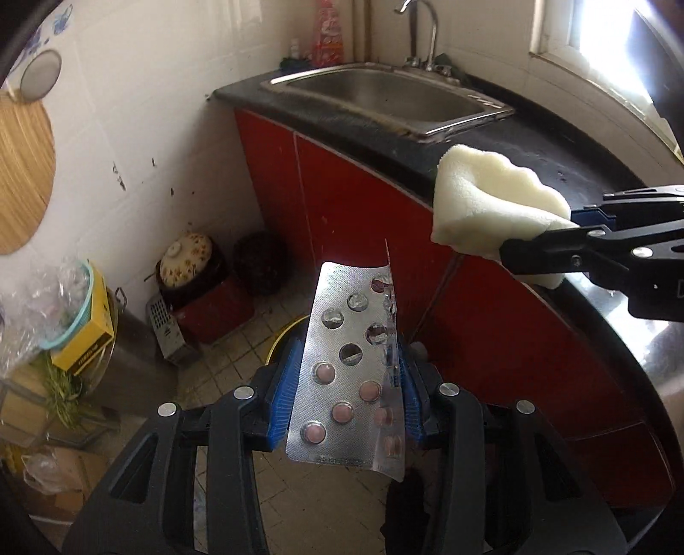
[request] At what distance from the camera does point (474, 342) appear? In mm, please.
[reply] 389 millimeters.
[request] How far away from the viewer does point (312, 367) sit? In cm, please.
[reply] 11.5 centimeters.
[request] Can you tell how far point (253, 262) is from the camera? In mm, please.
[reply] 907 millimeters.
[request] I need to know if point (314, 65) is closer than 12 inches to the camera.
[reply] No.
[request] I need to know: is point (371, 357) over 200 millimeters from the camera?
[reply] No.
